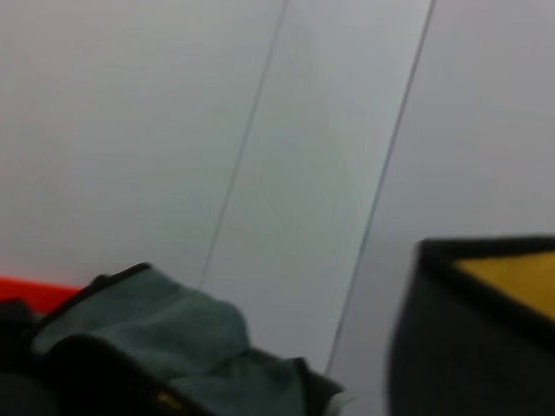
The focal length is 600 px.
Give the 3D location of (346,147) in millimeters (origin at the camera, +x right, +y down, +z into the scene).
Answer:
(100, -88, 878)

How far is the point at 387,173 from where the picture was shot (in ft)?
3.315

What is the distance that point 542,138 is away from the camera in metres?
0.939

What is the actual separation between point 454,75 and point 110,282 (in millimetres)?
705

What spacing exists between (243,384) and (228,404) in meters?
0.034

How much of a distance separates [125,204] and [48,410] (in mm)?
276

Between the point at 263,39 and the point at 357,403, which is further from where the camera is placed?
the point at 357,403

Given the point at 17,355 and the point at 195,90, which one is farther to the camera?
the point at 195,90

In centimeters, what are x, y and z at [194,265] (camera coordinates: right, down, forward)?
(-8.9, 6.2, 64.3)

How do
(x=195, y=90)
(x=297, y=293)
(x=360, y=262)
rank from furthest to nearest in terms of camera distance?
1. (x=360, y=262)
2. (x=297, y=293)
3. (x=195, y=90)

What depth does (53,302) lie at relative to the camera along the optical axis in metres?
0.494

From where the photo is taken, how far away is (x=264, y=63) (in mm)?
672

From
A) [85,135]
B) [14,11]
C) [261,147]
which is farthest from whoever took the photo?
[261,147]

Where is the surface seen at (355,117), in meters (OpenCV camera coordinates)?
(0.113, -0.131, 0.883)

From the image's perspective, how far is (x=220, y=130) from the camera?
2.081ft

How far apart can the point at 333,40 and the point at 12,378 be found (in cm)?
60.3

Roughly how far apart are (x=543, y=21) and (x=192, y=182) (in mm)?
671

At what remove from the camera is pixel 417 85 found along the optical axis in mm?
1019

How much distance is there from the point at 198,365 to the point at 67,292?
0.514 feet

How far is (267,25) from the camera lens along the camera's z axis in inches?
26.04

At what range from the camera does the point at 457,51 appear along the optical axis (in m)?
1.007

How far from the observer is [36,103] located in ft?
1.493

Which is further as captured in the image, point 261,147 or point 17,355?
point 261,147
